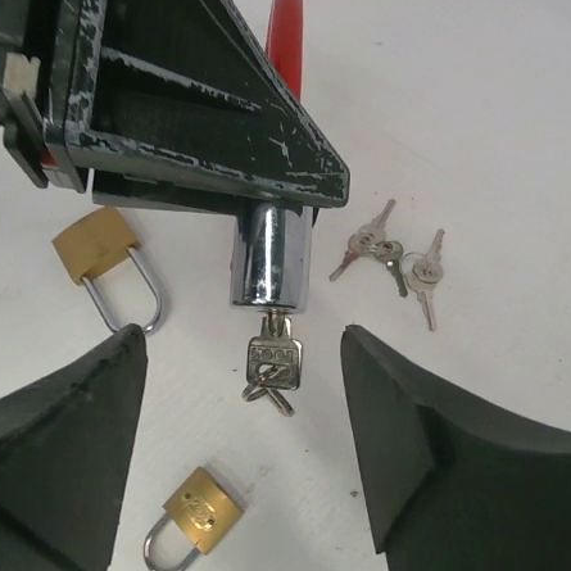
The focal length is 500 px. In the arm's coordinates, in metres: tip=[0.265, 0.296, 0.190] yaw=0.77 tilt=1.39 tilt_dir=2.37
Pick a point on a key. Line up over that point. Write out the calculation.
Key: at (275, 353)
Spot straight below the gripper: (249, 344)
Gap right in the picture ≈ 0.008 m
Gap up in the picture ≈ -0.003 m
Picture right, in the arm's axes = (cos(yaw), sin(yaw)) = (cos(0.77), sin(0.77)) = (0.718, 0.696)
Picture up, in the arm's axes = (-sin(yaw), cos(yaw)) = (-0.696, 0.718)
Move = gap right × picture right + gap up × picture up = 0.008 × (0.718, 0.696) + (-0.003) × (-0.696, 0.718) = (0.008, 0.003) m
Goal = tip + move = (0.265, 0.296) + (0.008, 0.003) = (0.273, 0.299) m
Length of the move = √(0.008² + 0.003²) = 0.009 m
Lined up before moving (within 0.02 m)? 0.009 < 0.02, so yes
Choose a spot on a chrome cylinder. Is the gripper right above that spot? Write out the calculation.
Chrome cylinder: at (271, 241)
Spot straight below the gripper: (249, 344)
Gap right in the picture ≈ 0.010 m
Gap up in the picture ≈ 0.025 m
Picture right, in the arm's axes = (cos(yaw), sin(yaw)) = (cos(0.77), sin(0.77)) = (0.718, 0.696)
Picture up, in the arm's axes = (-sin(yaw), cos(yaw)) = (-0.696, 0.718)
Move = gap right × picture right + gap up × picture up = 0.010 × (0.718, 0.696) + 0.025 × (-0.696, 0.718) = (-0.010, 0.025) m
Goal = tip + move = (0.265, 0.296) + (-0.010, 0.025) = (0.255, 0.321) m
Length of the move = √((-0.010)² + 0.025²) = 0.027 m
Lined up (within 0.02 m)? 0.027 ≥ 0.02, so no
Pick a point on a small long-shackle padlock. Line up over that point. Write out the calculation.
Small long-shackle padlock: at (100, 240)
Spot straight below the gripper: (249, 344)
Gap right in the picture ≈ -0.142 m
Gap up in the picture ≈ 0.150 m
Picture right, in the arm's axes = (cos(yaw), sin(yaw)) = (cos(0.77), sin(0.77)) = (0.718, 0.696)
Picture up, in the arm's axes = (-sin(yaw), cos(yaw)) = (-0.696, 0.718)
Move = gap right × picture right + gap up × picture up = -0.142 × (0.718, 0.696) + 0.150 × (-0.696, 0.718) = (-0.206, 0.009) m
Goal = tip + move = (0.265, 0.296) + (-0.206, 0.009) = (0.059, 0.305) m
Length of the move = √((-0.206)² + 0.009²) = 0.206 m
Lined up before moving (within 0.02 m)? 0.206 ≥ 0.02, so no
